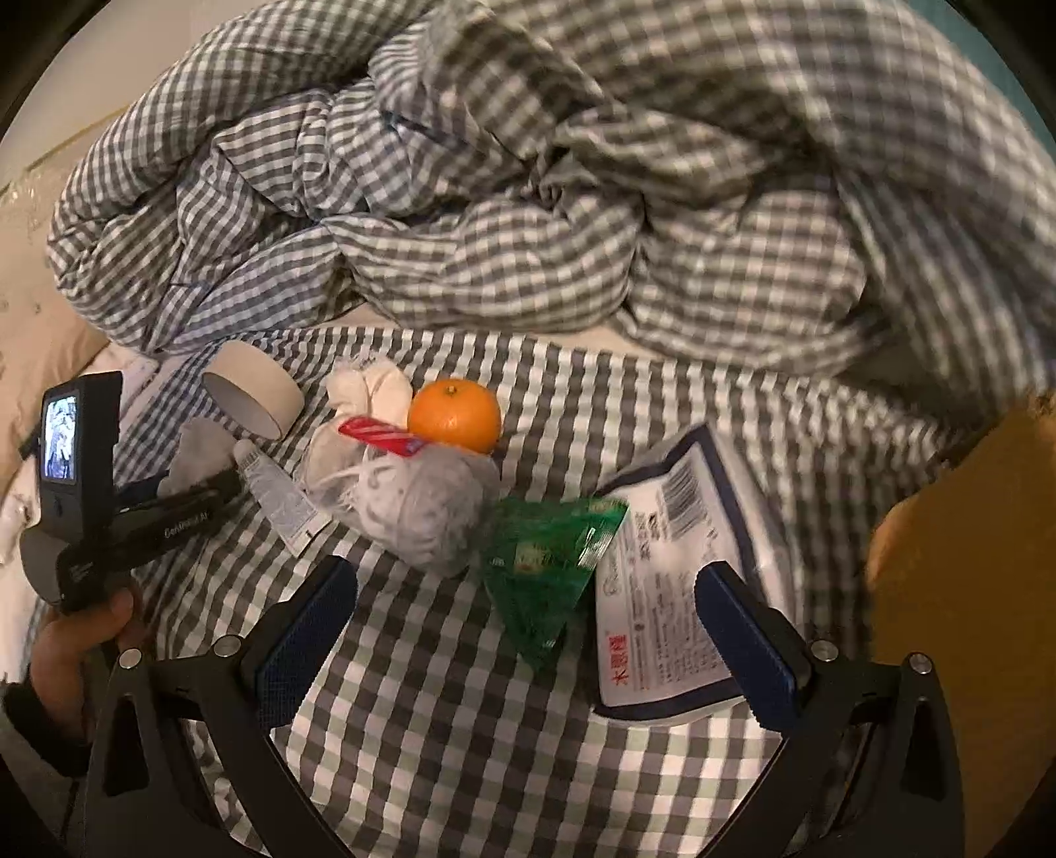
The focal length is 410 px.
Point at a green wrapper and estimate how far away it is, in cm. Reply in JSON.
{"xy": [548, 561], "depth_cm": 16.7}
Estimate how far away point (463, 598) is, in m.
0.189
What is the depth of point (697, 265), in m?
0.249
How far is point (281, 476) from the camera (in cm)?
23.6
